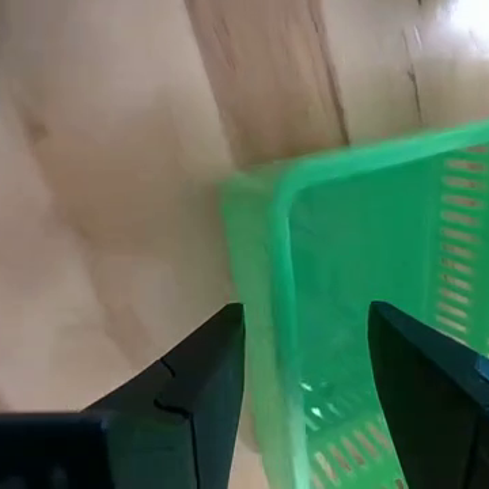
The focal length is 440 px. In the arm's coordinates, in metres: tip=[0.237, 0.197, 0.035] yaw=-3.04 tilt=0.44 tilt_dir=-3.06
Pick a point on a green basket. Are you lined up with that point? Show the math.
Green basket: at (435, 223)
Spot straight below the gripper: (251, 265)
Offset right in the picture ≈ 0.086 m
Offset up in the picture ≈ 0.000 m
Picture right, in the arm's axes = (cos(yaw), sin(yaw)) = (cos(-3.04), sin(-3.04)) = (-0.995, -0.101)
Picture up, in the arm's axes = (-sin(yaw), cos(yaw)) = (0.101, -0.995)
Move = offset right × picture right + offset up × picture up = 0.086 × (-0.995, -0.101) + 0.000 × (0.101, -0.995) = (-0.086, -0.009) m
New position = tip + move = (0.237, 0.197) + (-0.086, -0.009) = (0.151, 0.188) m
Distance to move = √((-0.086)² + (-0.009)²) = 0.086 m
Lined up (within 0.02 m)? 0.086 ≥ 0.02, so no
